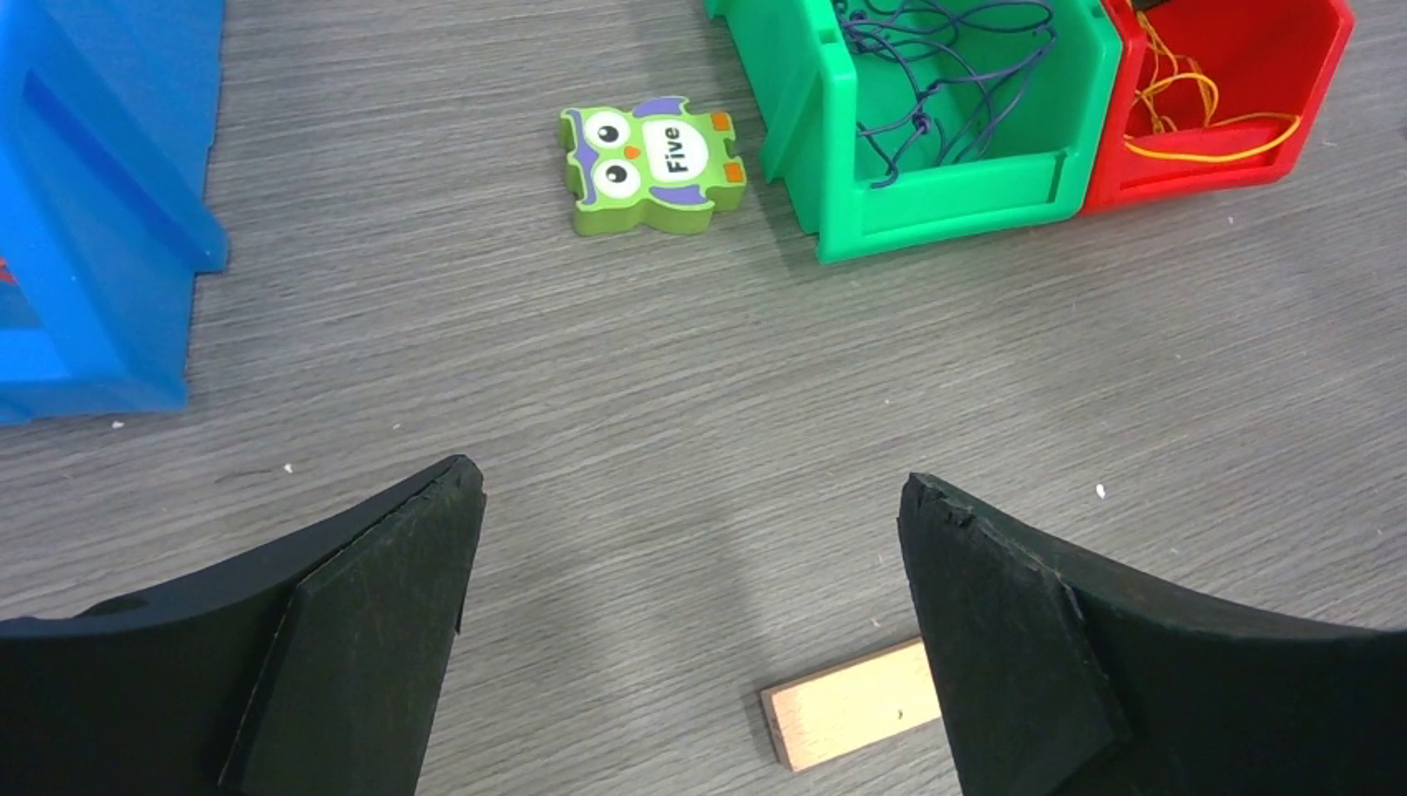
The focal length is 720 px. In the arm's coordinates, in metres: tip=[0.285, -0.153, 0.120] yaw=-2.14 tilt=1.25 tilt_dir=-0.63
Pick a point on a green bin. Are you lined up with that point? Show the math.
Green bin: pixel (823, 87)
Going straight down, the gripper lands at: (640, 565)
Error right in the image: about 0.050 m
Error up in the image: about 0.146 m
Image right, in the arm's axes = (cos(yaw), sin(yaw)) = (cos(-2.14), sin(-2.14)) = (-0.539, -0.842)
Image up, in the arm's axes = (-sin(yaw), cos(yaw)) = (0.842, -0.539)
Move = error right * image right + error up * image up = 0.050 * (-0.539, -0.842) + 0.146 * (0.842, -0.539) = (0.096, -0.121) m
New position = tip + move = (0.285, -0.153) + (0.096, -0.121) = (0.381, -0.274) m
Length of the move = sqrt(0.096^2 + (-0.121)^2) = 0.154 m
Lined up (within 0.02 m)? 0.154 >= 0.02, so no
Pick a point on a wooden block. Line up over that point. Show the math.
Wooden block: pixel (842, 708)
Going straight down, the gripper lands at: (640, 565)
Error right in the image: about 0.066 m
Error up in the image: about -0.047 m
Image right, in the arm's axes = (cos(yaw), sin(yaw)) = (cos(-2.14), sin(-2.14)) = (-0.539, -0.842)
Image up, in the arm's axes = (-sin(yaw), cos(yaw)) = (0.842, -0.539)
Move = error right * image right + error up * image up = 0.066 * (-0.539, -0.842) + (-0.047) * (0.842, -0.539) = (-0.075, -0.030) m
New position = tip + move = (0.285, -0.153) + (-0.075, -0.030) = (0.210, -0.183) m
Length of the move = sqrt((-0.075)^2 + (-0.030)^2) = 0.081 m
Lined up before the move (within 0.02 m)? 0.081 >= 0.02, so no
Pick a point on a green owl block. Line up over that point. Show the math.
Green owl block: pixel (657, 174)
Going straight down, the gripper lands at: (640, 565)
Error right in the image: about 0.000 m
Error up in the image: about 0.146 m
Image right, in the arm's axes = (cos(yaw), sin(yaw)) = (cos(-2.14), sin(-2.14)) = (-0.539, -0.842)
Image up, in the arm's axes = (-sin(yaw), cos(yaw)) = (0.842, -0.539)
Move = error right * image right + error up * image up = 0.000 * (-0.539, -0.842) + 0.146 * (0.842, -0.539) = (0.123, -0.079) m
New position = tip + move = (0.285, -0.153) + (0.123, -0.079) = (0.408, -0.232) m
Length of the move = sqrt(0.123^2 + (-0.079)^2) = 0.146 m
Lined up before the move (within 0.02 m)? 0.146 >= 0.02, so no
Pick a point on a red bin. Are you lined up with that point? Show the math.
Red bin: pixel (1268, 45)
Going straight down, the gripper lands at: (640, 565)
Error right in the image: about 0.264 m
Error up in the image: about 0.220 m
Image right, in the arm's axes = (cos(yaw), sin(yaw)) = (cos(-2.14), sin(-2.14)) = (-0.539, -0.842)
Image up, in the arm's axes = (-sin(yaw), cos(yaw)) = (0.842, -0.539)
Move = error right * image right + error up * image up = 0.264 * (-0.539, -0.842) + 0.220 * (0.842, -0.539) = (0.043, -0.341) m
New position = tip + move = (0.285, -0.153) + (0.043, -0.341) = (0.328, -0.494) m
Length of the move = sqrt(0.043^2 + (-0.341)^2) = 0.344 m
Lined up (within 0.02 m)? 0.344 >= 0.02, so no
